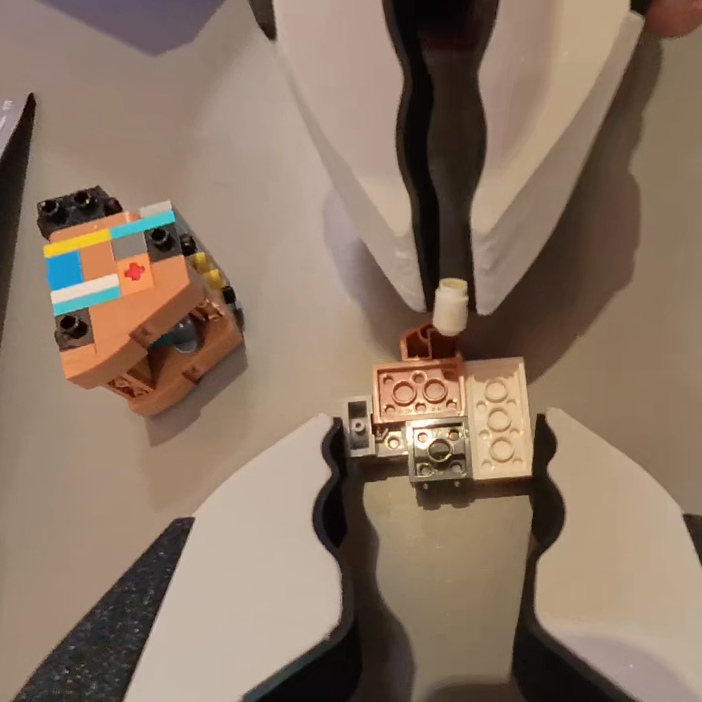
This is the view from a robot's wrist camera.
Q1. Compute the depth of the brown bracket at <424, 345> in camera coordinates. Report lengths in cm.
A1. About 14.4 cm

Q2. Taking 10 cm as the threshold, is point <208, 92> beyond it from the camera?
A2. Yes

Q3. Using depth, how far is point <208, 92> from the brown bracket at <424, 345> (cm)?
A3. About 12.3 cm

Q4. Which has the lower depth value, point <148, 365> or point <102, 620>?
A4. Point <102, 620>

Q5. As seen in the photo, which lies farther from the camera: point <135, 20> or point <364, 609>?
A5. Point <135, 20>

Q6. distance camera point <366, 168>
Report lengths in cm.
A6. About 10.9 cm

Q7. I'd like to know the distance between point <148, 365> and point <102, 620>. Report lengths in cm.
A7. About 9.0 cm

